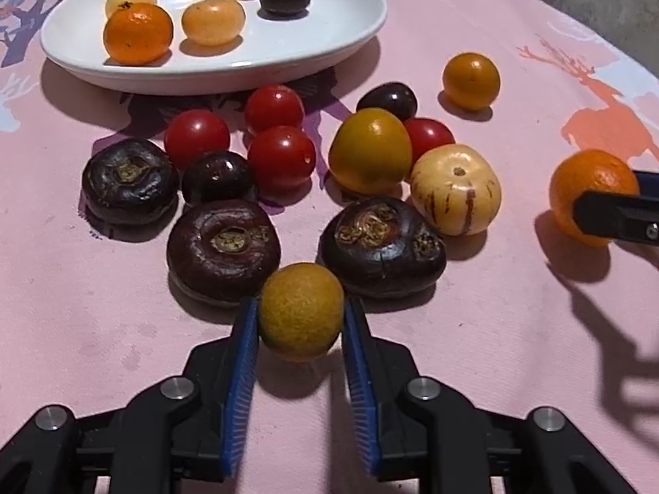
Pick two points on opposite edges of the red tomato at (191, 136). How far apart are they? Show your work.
True size ≈ 3.0 cm
Edges: (165, 149), (224, 121)
Size in pixels = sqrt((224 - 165)^2 + (149 - 121)^2) = 65 px
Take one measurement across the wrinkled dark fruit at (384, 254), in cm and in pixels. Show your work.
True size ≈ 4.2 cm
Edges: (344, 209), (418, 292)
Size in pixels = sqrt((418 - 344)^2 + (292 - 209)^2) = 111 px
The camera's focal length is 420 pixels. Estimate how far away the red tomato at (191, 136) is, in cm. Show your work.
Depth = focal length * true size / size in pixels = 420 * 3.0 / 65 = 19.4 cm
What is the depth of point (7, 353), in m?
0.12
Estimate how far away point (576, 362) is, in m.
0.13
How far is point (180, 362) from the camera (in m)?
0.13
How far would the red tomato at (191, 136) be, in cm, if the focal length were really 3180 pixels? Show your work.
Depth = focal length * true size / size in pixels = 3180 * 3.0 / 65 = 146.8 cm
